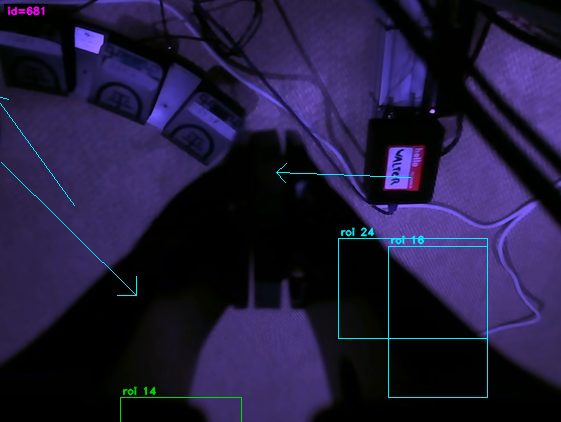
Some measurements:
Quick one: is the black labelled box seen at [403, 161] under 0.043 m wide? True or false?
false
